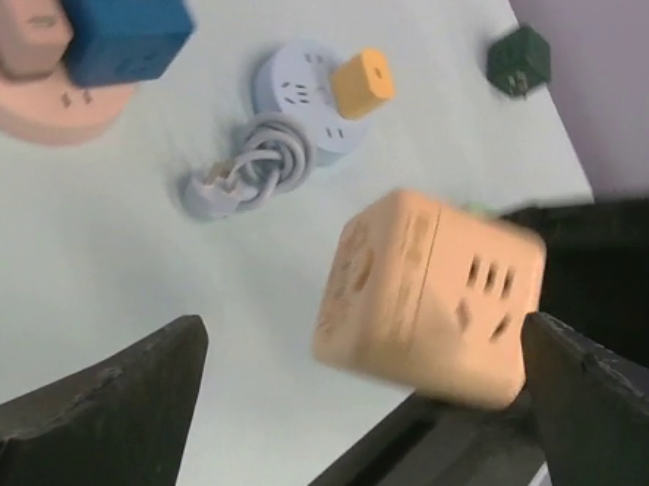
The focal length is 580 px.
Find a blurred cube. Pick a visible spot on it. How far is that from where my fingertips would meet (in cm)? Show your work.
Where the fingertips would meet: pixel (356, 317), depth ≈ 14.9 cm
Blurred cube: pixel (429, 297), depth ≈ 17.1 cm
Forward = object depth − fingertip depth = 17.1 − 14.9 = 2.2 cm
Right of the fingertips ≈ 2.1 cm
Down from the fingertips ≈ -0.3 cm
Distance = √(forward² + right² + down²) = √(2.2² + 2.1² + (-0.3)²) = 3.1 cm
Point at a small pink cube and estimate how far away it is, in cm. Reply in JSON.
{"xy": [24, 19], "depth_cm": 29.2}
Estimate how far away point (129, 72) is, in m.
0.351
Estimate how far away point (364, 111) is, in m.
0.480
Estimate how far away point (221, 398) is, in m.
0.383
